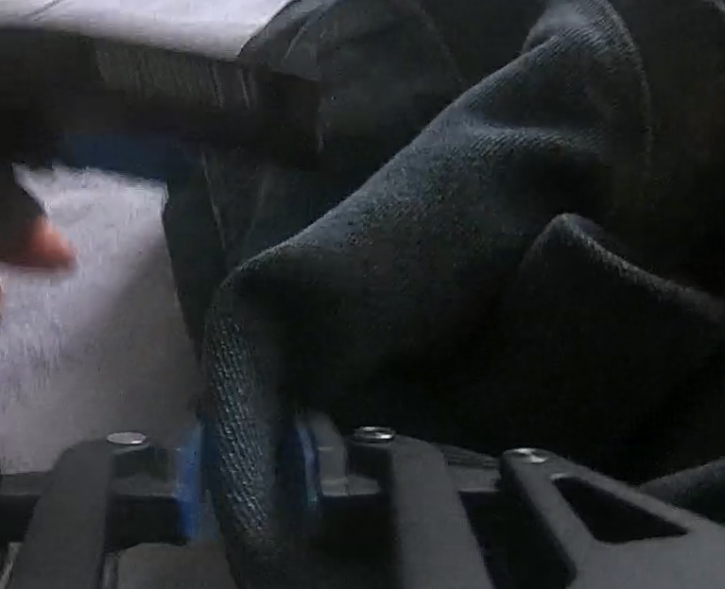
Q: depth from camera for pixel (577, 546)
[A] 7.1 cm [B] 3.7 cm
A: [A]
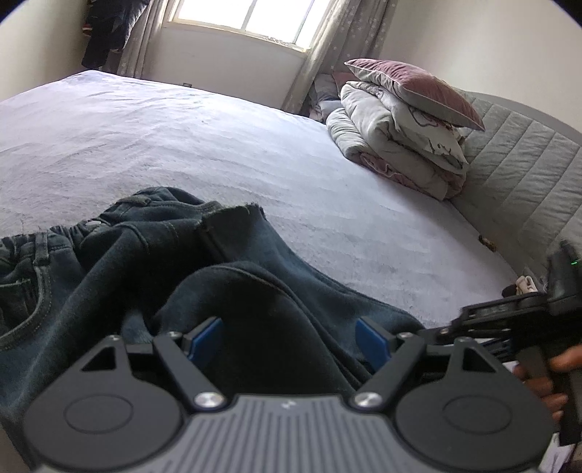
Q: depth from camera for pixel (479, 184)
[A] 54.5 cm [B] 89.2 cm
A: [B]
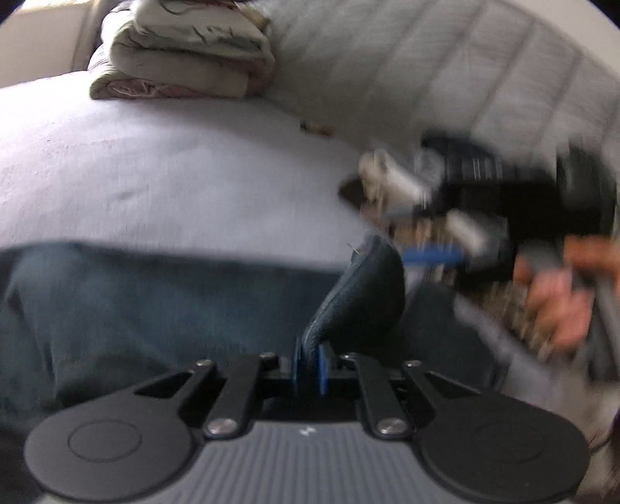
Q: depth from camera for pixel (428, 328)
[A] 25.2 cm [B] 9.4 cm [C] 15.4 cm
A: [A]
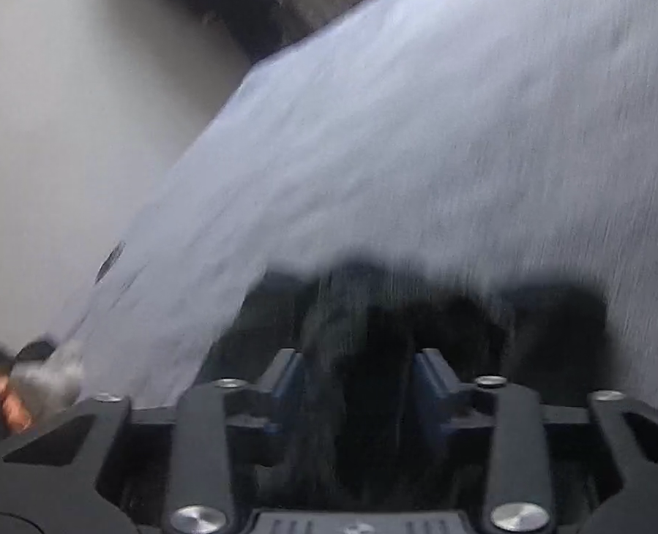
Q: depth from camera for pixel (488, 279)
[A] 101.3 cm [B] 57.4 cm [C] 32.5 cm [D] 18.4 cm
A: [C]
